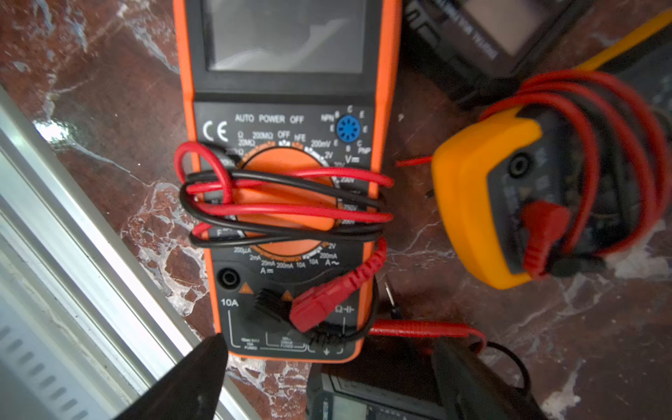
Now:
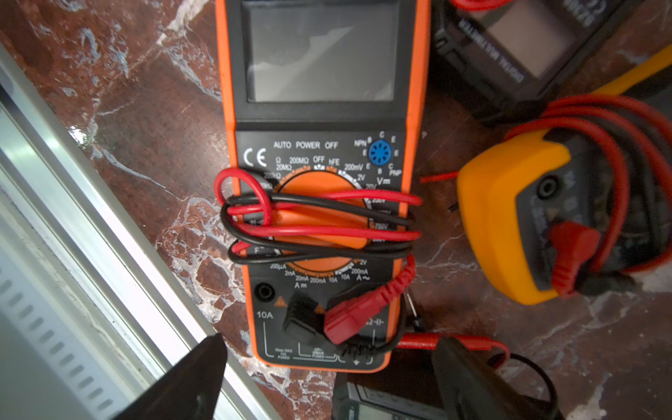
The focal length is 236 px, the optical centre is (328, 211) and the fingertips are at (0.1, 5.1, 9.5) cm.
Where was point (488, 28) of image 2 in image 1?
[462, 3]
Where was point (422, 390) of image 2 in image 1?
[398, 379]
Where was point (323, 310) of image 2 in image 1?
[290, 297]
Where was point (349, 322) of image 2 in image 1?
[316, 308]
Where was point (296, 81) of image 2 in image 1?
[259, 49]
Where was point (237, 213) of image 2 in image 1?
[197, 191]
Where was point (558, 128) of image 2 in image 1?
[530, 104]
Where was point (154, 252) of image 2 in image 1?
[120, 241]
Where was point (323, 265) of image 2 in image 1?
[290, 248]
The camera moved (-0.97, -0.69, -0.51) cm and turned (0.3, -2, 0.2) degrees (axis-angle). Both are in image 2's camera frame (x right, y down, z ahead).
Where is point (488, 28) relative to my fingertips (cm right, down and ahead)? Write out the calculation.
In image 1: (462, 3)
Lens distortion: small
Corrected for the turn = (462, 3) rotated by (-0.3, 2, -0.2) degrees = (472, 0)
Shift in y = 0 - 28 = -28 px
Pixels from centre = 0 - 211 = -211 px
Depth = (focal length × move down - pixels from centre × move ahead) / shift = (236 × (-0.69) - (-211) × (-0.51)) / (-28) = (-162.84 - 107.61) / (-28) = -270.45 / (-28) = 9.7 cm
Right of the camera ≈ 6.6 cm
Down from the camera ≈ -7.0 cm
Offset = (right, down, depth) - fingertips = (6.6, -7.0, 9.7) - (0.1, 5.1, 9.5) = (6.5, -12.1, 0.2) cm
Is that point where the fingertips would close? no
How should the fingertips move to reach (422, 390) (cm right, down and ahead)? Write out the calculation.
In image 1: (398, 379)
Lens distortion: small
Corrected for the turn = (398, 379) rotated by (-0.3, 2, -0.2) degrees = (408, 382)
Shift in x = 408 - 422 = -14 px
Pixels from centre = 408 - 328 = 80 px
Depth = (focal length × move right - pixels from centre × move ahead) / shift = (236 × (-0.97) - 80 × (-0.51)) / (-14) = (-228.92 - (-40.8)) / (-14) = -188.12 / (-14) = 13.4 cm
Right of the camera ≈ 5.4 cm
Down from the camera ≈ 9.5 cm
Offset = (right, down, depth) - fingertips = (5.4, 9.5, 13.4) - (0.1, 5.1, 9.5) = (5.3, 4.4, 3.9) cm
Is that point where the fingertips would close? no
